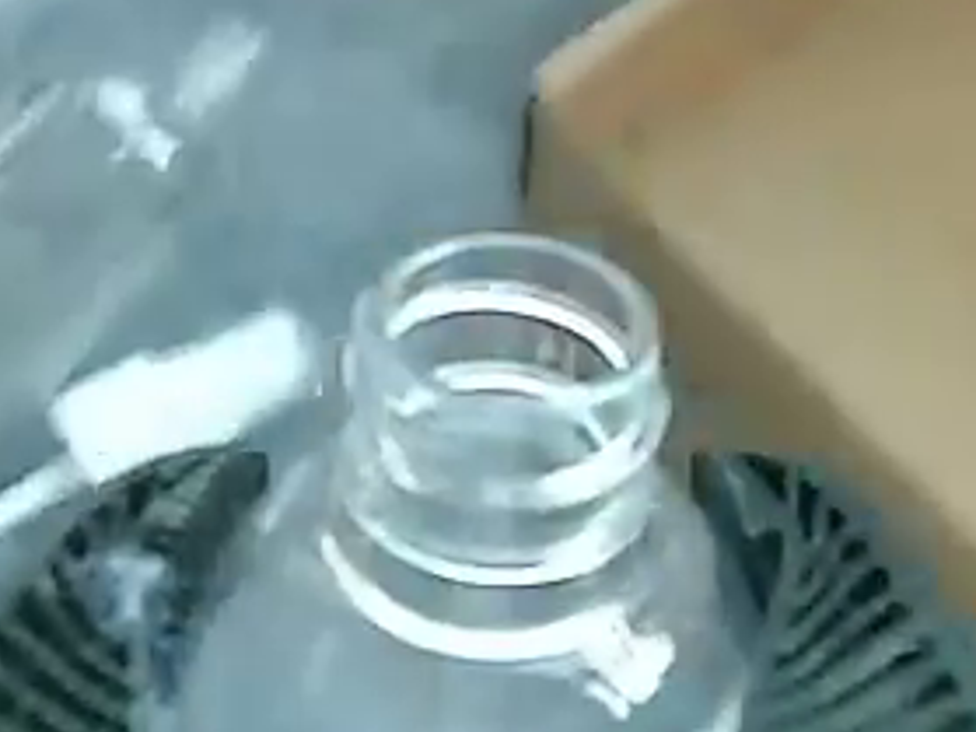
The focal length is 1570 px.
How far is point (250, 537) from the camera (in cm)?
11.1
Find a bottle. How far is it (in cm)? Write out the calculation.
Pixel: (446, 716)
Edge pixels: (204, 623), (725, 623)
Size in pixels = 725 - 204 = 521 px
True size: about 3.6 cm
Distance from the camera = focal length * true size / size in pixels = 1570 * 3.6 / 521 = 10.8 cm
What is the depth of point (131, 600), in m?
0.100
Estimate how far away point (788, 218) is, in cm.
28.6
